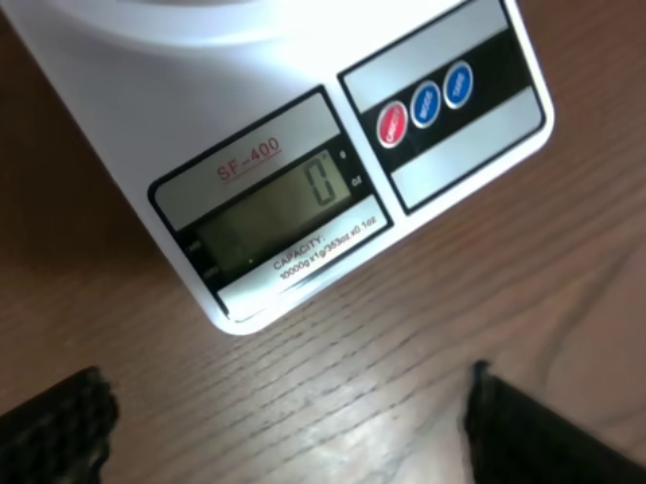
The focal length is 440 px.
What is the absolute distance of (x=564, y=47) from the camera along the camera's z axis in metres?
0.188

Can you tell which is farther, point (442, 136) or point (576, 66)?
point (576, 66)

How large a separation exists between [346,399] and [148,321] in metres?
0.083

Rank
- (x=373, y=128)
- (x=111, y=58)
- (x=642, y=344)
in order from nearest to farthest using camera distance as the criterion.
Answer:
(x=111, y=58) → (x=373, y=128) → (x=642, y=344)

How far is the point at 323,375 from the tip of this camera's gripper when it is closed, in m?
0.080

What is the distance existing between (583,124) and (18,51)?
0.221 meters

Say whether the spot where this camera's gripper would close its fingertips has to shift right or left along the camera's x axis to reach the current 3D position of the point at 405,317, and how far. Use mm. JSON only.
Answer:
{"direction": "right", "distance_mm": 41}

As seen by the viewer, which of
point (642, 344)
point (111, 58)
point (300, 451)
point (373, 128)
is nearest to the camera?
point (111, 58)

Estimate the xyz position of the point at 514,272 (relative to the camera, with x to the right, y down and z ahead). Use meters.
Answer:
(0.080, 0.013, 0.189)

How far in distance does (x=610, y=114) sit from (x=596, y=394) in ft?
0.405

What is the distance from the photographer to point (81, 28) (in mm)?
123

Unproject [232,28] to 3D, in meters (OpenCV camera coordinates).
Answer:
(-0.028, -0.066, 0.132)

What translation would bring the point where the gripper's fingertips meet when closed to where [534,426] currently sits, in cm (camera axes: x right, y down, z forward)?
(4.3, -0.3, -2.1)

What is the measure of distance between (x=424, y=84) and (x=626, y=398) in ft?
0.562

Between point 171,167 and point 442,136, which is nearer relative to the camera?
point 171,167

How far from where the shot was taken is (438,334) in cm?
18.3

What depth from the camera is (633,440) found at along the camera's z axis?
0.689ft

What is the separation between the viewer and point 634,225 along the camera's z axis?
0.202 meters

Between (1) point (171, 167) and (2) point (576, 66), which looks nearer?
(1) point (171, 167)

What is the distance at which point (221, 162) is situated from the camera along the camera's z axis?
0.452 ft

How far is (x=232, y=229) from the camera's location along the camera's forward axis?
0.142 meters

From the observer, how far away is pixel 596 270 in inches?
7.84

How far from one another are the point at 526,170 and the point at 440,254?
0.169 feet

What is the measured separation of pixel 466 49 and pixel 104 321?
161mm

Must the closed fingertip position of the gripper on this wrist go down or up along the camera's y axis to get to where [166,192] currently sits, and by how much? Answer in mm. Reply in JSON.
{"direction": "up", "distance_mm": 49}

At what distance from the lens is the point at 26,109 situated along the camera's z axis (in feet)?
0.465

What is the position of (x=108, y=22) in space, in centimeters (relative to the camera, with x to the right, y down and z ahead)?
(-6.3, -6.4, 12.3)
